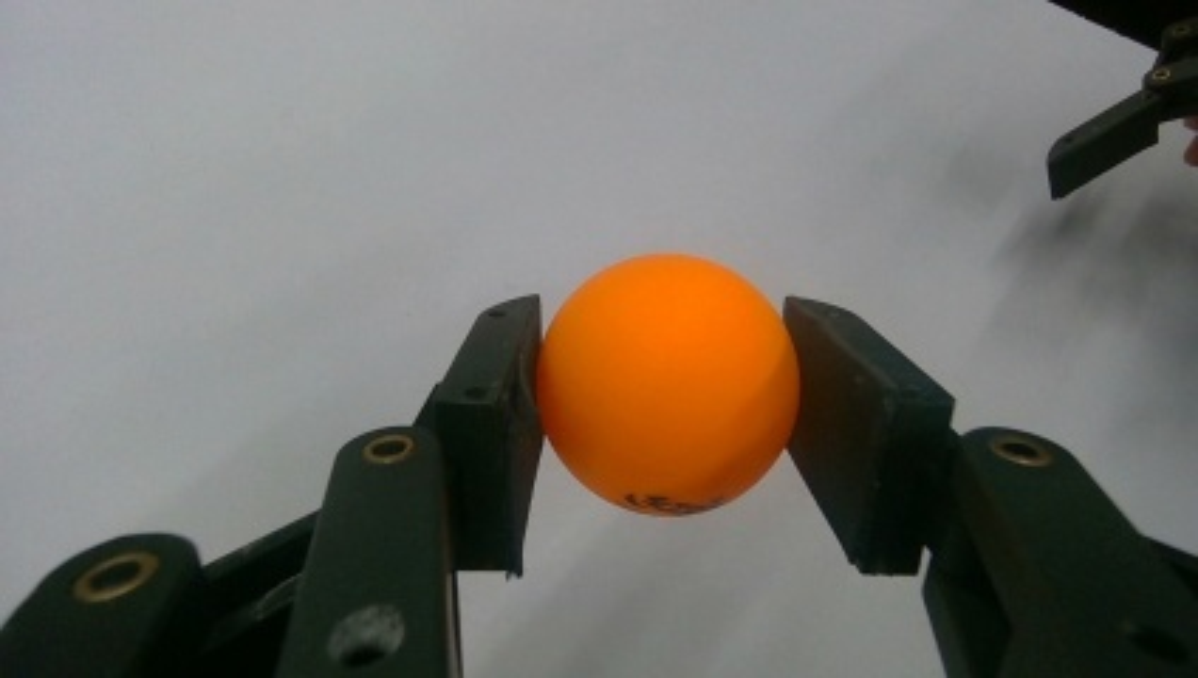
I'm curious how wide the orange ball is. Tell me briefly. Answer: It's about 38 millimeters across.
